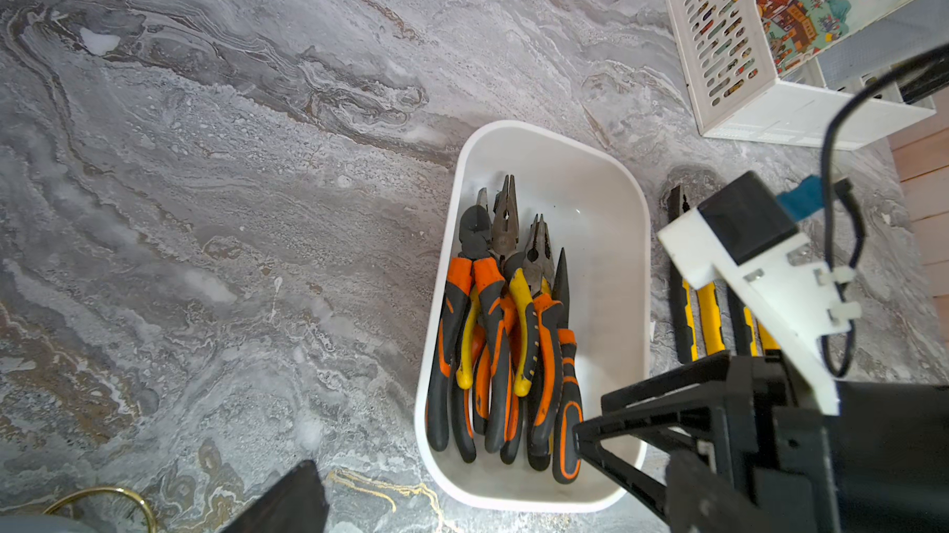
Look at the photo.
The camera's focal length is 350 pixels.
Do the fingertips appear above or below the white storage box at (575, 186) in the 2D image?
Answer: In the 2D image, the fingertips are below the white storage box at (575, 186).
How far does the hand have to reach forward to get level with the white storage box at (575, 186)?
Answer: 24.3 cm from the fingertips.
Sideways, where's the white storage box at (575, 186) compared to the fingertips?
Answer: Roughly 7.0 cm right.
